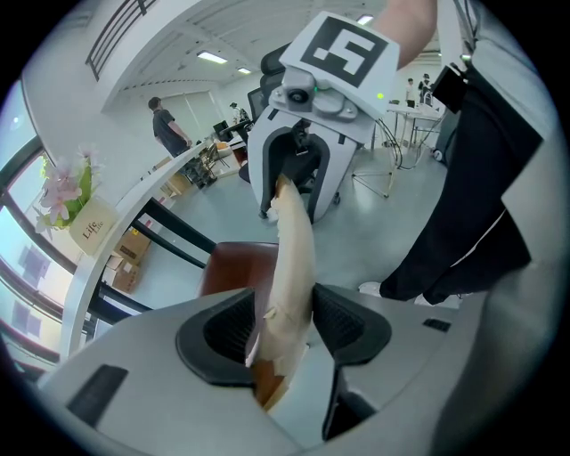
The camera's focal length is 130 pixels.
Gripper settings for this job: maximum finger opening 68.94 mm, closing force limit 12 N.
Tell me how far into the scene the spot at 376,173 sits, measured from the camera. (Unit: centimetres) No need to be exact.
114

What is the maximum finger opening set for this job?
68.94 mm

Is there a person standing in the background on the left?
Yes, there is.

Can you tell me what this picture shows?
A gripper's black fingers hold one end of a long pale object while another hand-held gripper with a black-and-white marker holds the other end, in a bright office-like room with people and tables.

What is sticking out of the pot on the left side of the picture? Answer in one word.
Flowers

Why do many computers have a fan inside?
The fan moves air over hot parts to keep them from overheating.

